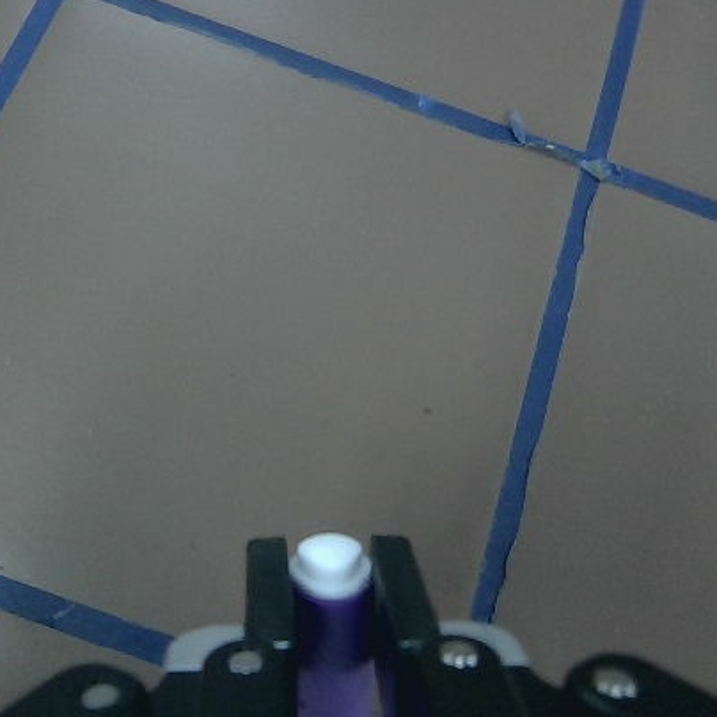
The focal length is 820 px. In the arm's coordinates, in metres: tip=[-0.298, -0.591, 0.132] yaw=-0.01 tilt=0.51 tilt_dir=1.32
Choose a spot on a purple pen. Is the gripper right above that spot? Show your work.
Purple pen: at (327, 565)
Spot straight below the gripper: (253, 603)
Error right in the picture: about -0.003 m
Error up in the picture: about 0.003 m
Picture right, in the arm's axes = (cos(yaw), sin(yaw)) = (cos(-0.01), sin(-0.01)) = (1.000, -0.010)
Picture up, in the arm's axes = (-sin(yaw), cos(yaw)) = (0.010, 1.000)
Move = error right * picture right + error up * picture up = -0.003 * (1.000, -0.010) + 0.003 * (0.010, 1.000) = (-0.003, 0.003) m
Target = tip + move = (-0.298, -0.591) + (-0.003, 0.003) = (-0.301, -0.588) m
Distance to move = sqrt((-0.003)^2 + 0.003^2) = 0.004 m
Lined up (within 0.02 m)? 0.004 < 0.02, so yes
